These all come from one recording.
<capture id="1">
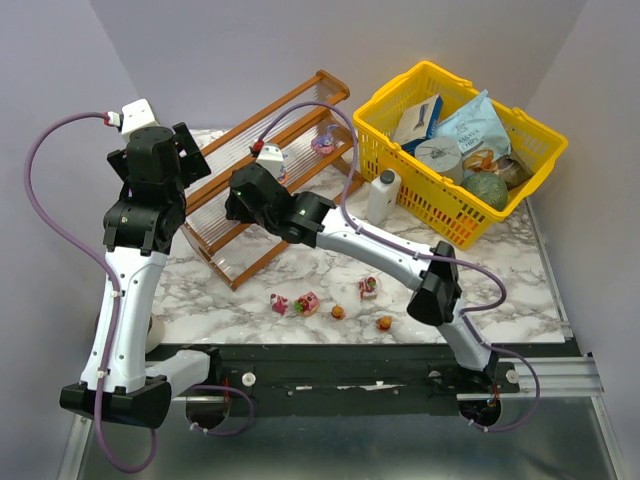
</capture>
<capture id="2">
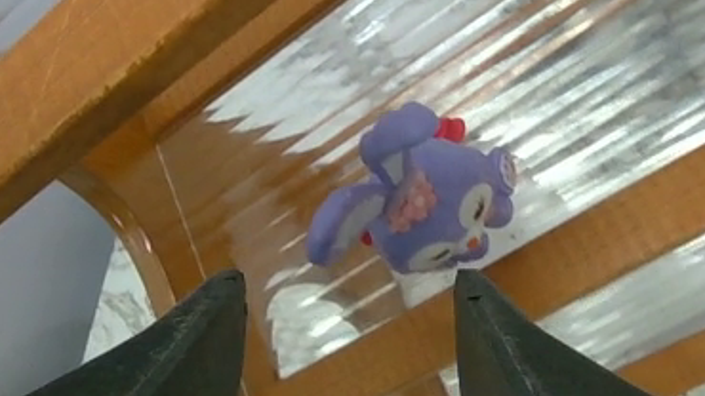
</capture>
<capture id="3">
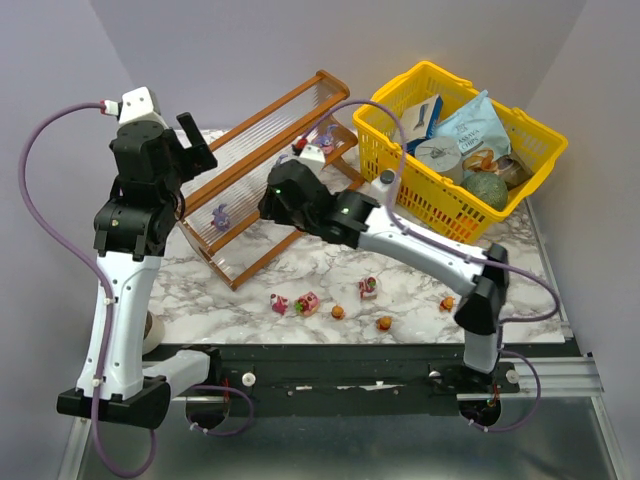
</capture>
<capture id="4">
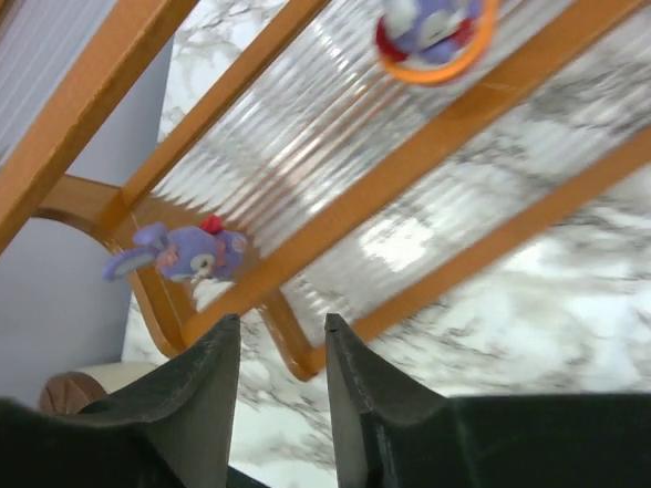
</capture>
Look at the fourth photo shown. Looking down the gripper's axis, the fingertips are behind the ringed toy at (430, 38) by 93mm.
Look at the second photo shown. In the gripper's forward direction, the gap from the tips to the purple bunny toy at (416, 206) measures 28mm.
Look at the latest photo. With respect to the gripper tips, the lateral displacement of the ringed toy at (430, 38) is 57mm right.
